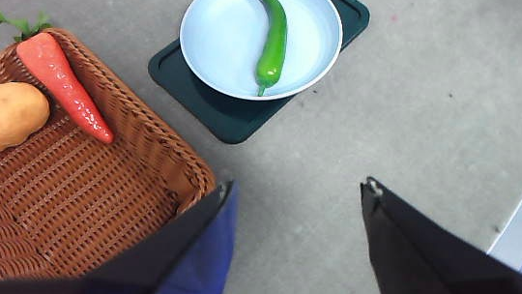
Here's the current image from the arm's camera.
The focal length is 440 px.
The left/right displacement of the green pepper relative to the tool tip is 3.7 centimetres to the left.
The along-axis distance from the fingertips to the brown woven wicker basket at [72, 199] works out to 27.3 centimetres.
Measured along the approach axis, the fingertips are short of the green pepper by 38.1 centimetres.
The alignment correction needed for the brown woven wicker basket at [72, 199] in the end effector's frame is 23.4 centimetres to the left and 17.7 centimetres down.
